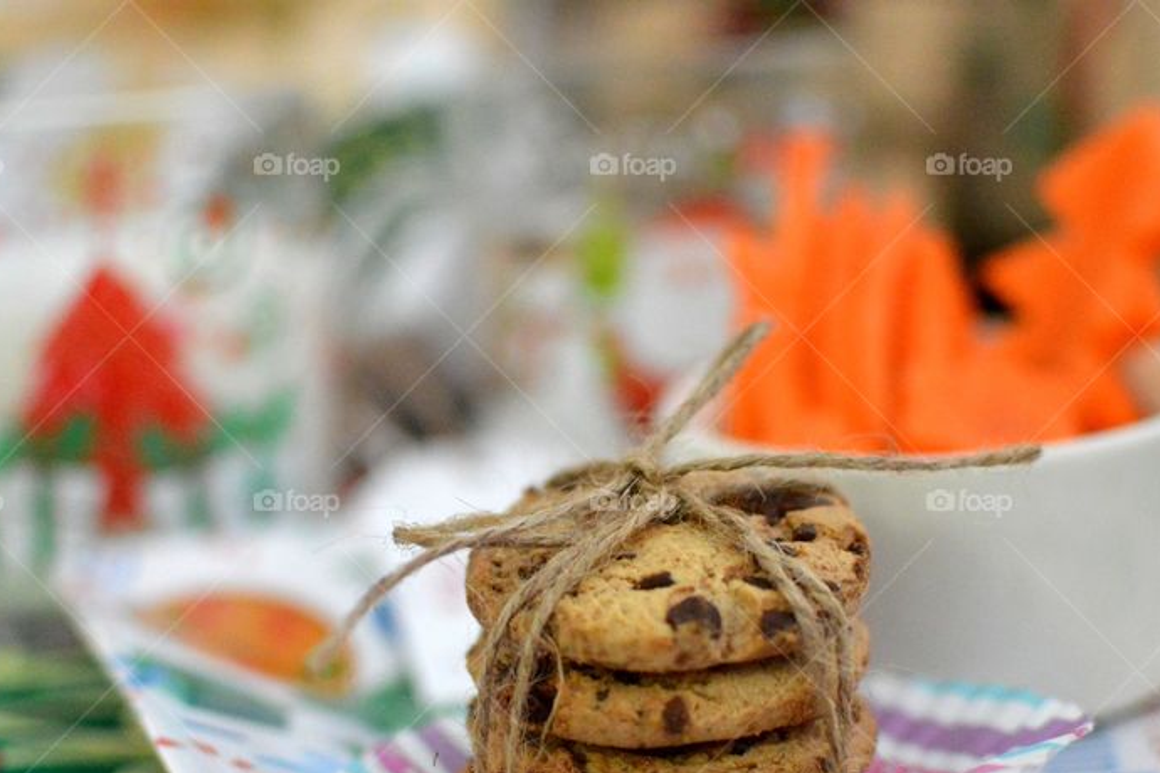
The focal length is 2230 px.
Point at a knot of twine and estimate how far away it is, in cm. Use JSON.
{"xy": [602, 531], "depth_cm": 32.7}
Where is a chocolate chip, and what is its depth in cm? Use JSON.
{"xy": [774, 499], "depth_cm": 35.5}
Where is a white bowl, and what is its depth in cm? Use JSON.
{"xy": [1053, 546], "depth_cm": 38.2}
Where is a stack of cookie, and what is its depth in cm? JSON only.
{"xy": [676, 718], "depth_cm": 31.2}
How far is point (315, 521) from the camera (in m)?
0.515
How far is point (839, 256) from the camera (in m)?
0.419
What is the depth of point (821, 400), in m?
0.415
